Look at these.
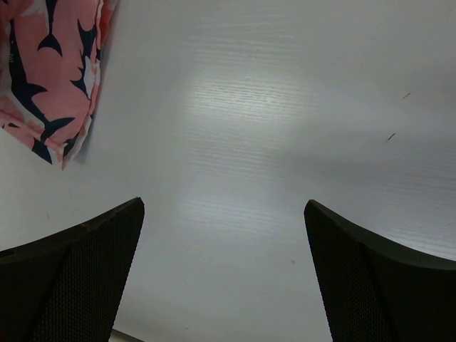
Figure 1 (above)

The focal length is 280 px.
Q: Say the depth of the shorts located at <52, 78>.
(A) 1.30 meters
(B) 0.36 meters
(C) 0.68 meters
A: (B)
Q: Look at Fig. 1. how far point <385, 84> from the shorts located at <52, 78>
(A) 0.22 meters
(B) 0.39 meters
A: (B)
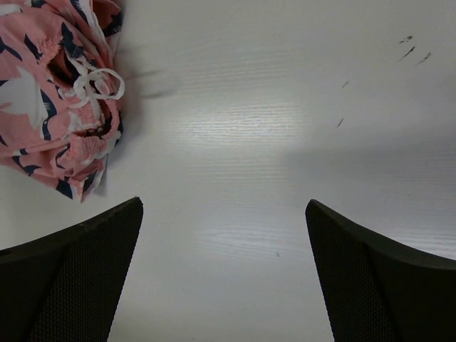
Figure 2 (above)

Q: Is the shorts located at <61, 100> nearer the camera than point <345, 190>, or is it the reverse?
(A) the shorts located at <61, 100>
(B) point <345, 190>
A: (B)
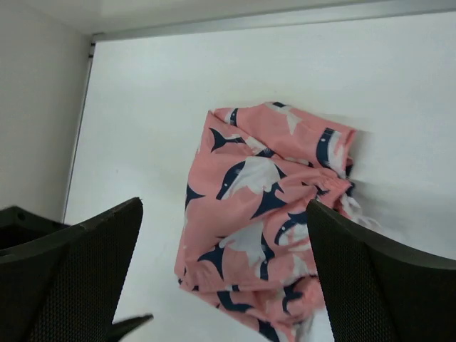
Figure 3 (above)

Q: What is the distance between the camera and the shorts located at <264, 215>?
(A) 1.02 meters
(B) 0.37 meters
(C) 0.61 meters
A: (B)
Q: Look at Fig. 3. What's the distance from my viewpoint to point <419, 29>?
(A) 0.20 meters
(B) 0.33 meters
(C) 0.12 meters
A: (B)
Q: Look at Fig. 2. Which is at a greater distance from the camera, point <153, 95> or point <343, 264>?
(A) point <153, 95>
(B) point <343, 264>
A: (A)
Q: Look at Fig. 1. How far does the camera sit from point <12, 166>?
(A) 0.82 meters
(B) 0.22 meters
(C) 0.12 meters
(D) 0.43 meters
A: (D)
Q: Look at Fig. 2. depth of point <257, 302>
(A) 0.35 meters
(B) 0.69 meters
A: (A)
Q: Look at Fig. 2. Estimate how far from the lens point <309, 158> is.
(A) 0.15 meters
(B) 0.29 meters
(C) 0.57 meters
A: (B)
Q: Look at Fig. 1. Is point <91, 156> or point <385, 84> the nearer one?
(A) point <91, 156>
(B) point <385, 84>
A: (B)
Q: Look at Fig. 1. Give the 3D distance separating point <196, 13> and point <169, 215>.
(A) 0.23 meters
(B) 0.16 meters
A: (A)
